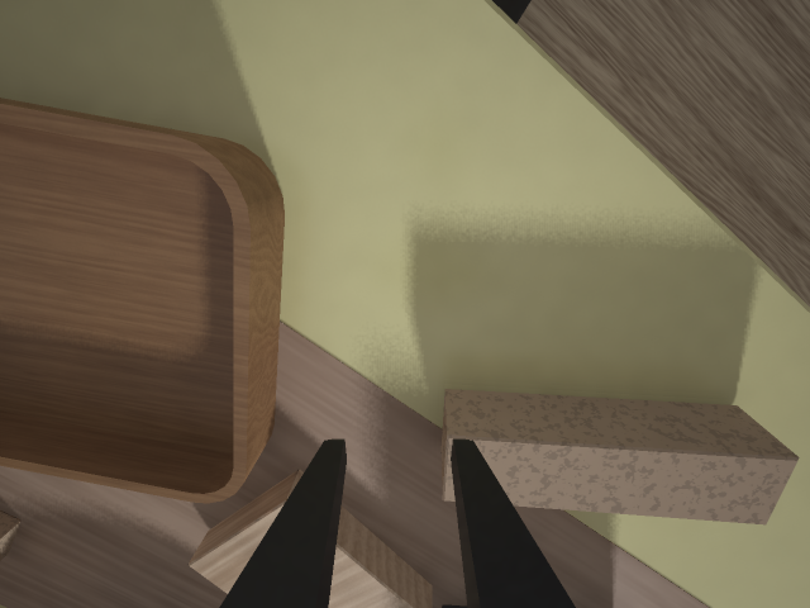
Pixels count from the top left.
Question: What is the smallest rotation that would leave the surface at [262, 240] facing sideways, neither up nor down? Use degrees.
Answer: 0°

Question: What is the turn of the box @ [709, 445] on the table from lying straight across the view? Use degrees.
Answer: 1°

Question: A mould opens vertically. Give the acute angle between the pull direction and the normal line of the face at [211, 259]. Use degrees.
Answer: 0°

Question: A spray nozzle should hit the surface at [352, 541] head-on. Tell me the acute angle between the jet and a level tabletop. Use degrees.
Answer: 0°

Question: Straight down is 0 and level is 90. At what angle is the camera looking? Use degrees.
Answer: 22°

